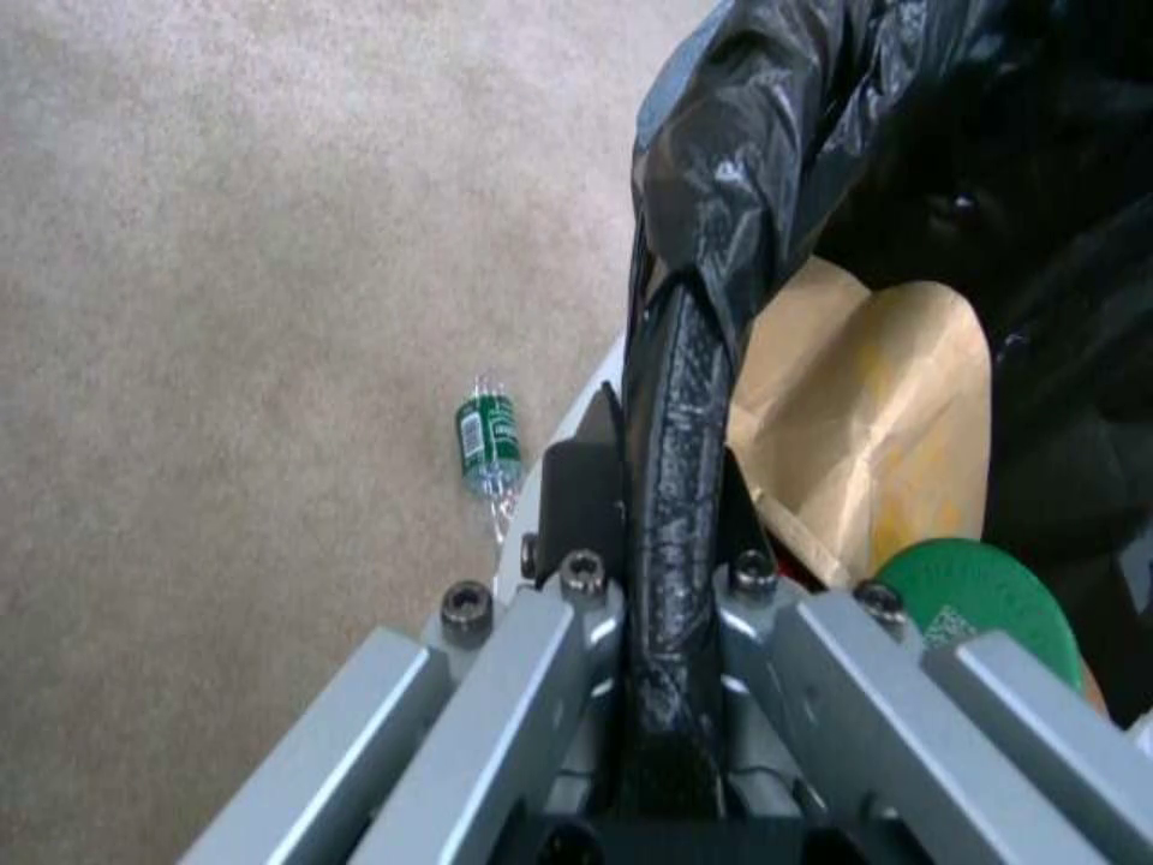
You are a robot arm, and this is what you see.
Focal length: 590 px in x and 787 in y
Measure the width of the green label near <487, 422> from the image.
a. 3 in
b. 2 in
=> b
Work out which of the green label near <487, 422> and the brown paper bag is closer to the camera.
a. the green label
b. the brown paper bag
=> b
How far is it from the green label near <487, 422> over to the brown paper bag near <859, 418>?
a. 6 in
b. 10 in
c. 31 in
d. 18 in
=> d
